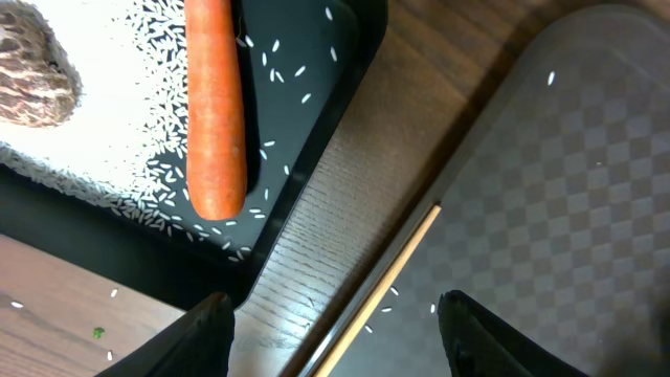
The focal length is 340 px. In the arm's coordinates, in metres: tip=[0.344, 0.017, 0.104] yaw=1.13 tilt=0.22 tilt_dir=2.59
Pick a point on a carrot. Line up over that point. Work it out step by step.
Carrot: at (217, 155)
Where the gripper would land: (331, 200)
Error right in the image ~ -0.057 m
Error up in the image ~ 0.032 m
Image right, in the arm's axes = (cos(yaw), sin(yaw)) = (cos(1.13), sin(1.13)) = (0.427, 0.904)
Image up, in the arm's axes = (-sin(yaw), cos(yaw)) = (-0.904, 0.427)
Move = error right * image right + error up * image up = -0.057 * (0.427, 0.904) + 0.032 * (-0.904, 0.427) = (-0.053, -0.038) m
Goal = tip + move = (0.344, 0.017) + (-0.053, -0.038) = (0.291, -0.021) m
Distance to move = sqrt((-0.053)**2 + (-0.038)**2) = 0.065 m
Lined up to begin with (within 0.02 m)? 0.065 >= 0.02, so no
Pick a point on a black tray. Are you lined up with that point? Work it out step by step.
Black tray: at (175, 268)
Where the gripper would land: (331, 200)
Error right in the image ~ -0.089 m
Error up in the image ~ -0.036 m
Image right, in the arm's axes = (cos(yaw), sin(yaw)) = (cos(1.13), sin(1.13)) = (0.427, 0.904)
Image up, in the arm's axes = (-sin(yaw), cos(yaw)) = (-0.904, 0.427)
Move = error right * image right + error up * image up = -0.089 * (0.427, 0.904) + (-0.036) * (-0.904, 0.427) = (-0.005, -0.096) m
Goal = tip + move = (0.344, 0.017) + (-0.005, -0.096) = (0.339, -0.079) m
Distance to move = sqrt((-0.005)**2 + (-0.096)**2) = 0.096 m
Lined up (within 0.02 m)? 0.096 >= 0.02, so no
